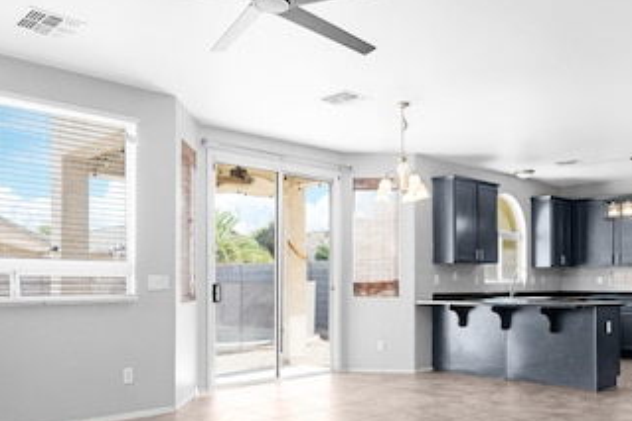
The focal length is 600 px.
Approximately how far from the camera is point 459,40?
13.2ft

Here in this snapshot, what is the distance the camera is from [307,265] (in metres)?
7.45

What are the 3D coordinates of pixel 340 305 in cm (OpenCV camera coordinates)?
(30, 116, 713)

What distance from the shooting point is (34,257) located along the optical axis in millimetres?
4300

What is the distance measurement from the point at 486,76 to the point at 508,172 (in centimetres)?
443

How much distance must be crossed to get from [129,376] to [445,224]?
4.29 meters

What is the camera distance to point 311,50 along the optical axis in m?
4.16

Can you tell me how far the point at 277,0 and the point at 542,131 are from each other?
4443 mm

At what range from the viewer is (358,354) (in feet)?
23.4

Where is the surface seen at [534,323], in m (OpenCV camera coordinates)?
(2.33, 1.21, 6.28)

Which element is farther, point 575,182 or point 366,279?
point 575,182

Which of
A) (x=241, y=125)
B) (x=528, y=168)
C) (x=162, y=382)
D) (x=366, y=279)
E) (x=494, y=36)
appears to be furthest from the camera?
(x=528, y=168)

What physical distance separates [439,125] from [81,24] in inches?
141

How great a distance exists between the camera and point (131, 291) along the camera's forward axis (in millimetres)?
4735

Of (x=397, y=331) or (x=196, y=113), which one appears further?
(x=397, y=331)

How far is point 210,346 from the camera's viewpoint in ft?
19.2

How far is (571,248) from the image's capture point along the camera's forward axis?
9687 mm

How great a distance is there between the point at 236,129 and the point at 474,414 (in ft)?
11.8

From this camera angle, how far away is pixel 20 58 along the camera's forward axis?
14.2 feet

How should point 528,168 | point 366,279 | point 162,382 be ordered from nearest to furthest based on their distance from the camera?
point 162,382 < point 366,279 < point 528,168

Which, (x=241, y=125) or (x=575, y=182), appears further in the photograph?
(x=575, y=182)

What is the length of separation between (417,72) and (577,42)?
1.11 m

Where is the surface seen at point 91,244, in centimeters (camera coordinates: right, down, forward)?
(-174, 27, 462)
